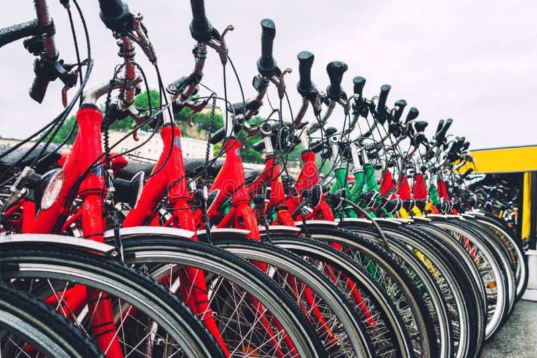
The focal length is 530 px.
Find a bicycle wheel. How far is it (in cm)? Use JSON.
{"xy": [504, 254], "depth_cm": 276.0}
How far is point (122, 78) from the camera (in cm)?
148.0
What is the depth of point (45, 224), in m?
1.398
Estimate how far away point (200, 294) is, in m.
1.400
